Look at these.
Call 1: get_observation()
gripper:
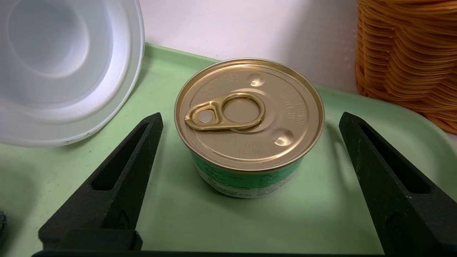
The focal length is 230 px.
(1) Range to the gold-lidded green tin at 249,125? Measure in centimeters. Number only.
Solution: 9.8
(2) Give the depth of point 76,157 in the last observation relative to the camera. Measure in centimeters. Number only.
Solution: 13.9
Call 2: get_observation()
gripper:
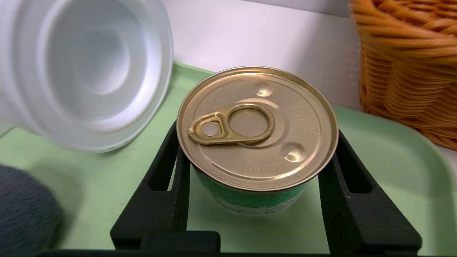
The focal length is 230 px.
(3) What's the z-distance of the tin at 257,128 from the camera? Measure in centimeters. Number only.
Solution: 10.8
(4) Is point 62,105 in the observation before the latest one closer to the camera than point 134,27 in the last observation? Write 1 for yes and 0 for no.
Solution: 1
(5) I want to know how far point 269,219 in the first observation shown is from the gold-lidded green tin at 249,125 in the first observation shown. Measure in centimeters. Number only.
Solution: 5.2
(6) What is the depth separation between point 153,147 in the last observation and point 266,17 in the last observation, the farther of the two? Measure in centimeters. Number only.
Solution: 12.3
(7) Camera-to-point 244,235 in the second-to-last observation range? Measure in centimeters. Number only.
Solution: 11.5
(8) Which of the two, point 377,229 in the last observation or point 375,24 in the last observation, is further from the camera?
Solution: point 375,24 in the last observation
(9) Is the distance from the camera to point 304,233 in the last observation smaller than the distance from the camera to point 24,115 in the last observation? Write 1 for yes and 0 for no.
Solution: 0
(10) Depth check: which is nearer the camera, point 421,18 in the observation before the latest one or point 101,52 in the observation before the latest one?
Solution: point 421,18 in the observation before the latest one
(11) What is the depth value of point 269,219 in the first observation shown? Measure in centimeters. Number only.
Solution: 11.7
